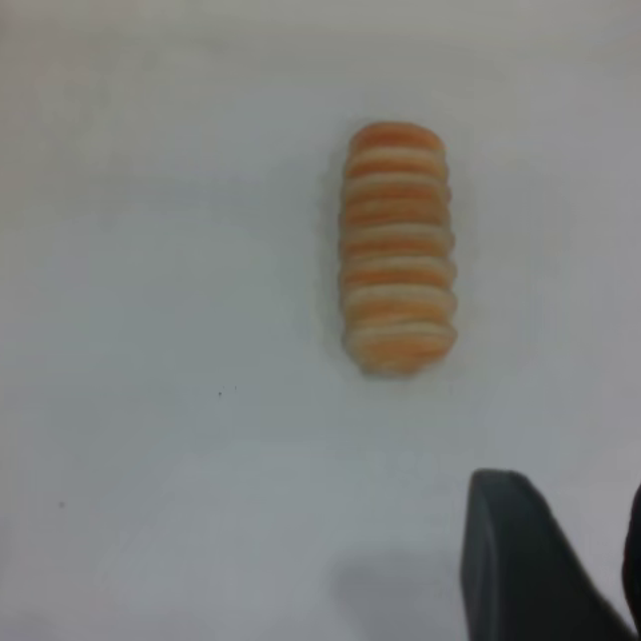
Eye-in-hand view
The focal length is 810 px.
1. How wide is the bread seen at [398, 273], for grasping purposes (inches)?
2.4 in.
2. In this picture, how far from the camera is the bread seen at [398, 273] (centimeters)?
42.8 cm.
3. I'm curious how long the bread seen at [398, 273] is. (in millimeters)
142 mm.
